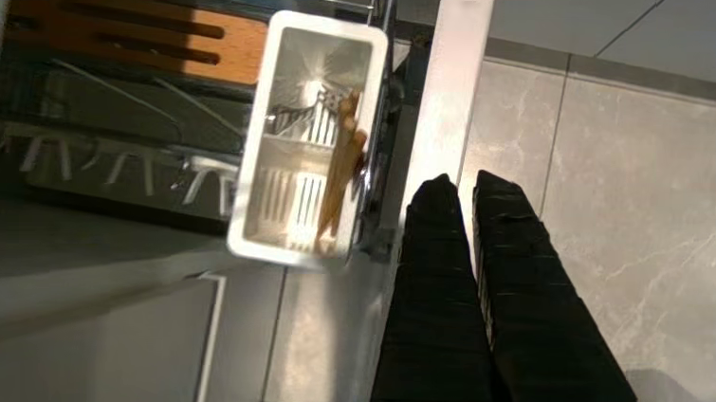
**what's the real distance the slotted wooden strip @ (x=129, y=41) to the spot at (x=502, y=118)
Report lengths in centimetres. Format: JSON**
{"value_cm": 65.3}

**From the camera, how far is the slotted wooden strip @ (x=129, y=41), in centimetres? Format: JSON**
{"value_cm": 42.3}

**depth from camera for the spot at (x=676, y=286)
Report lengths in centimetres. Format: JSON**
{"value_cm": 93.4}

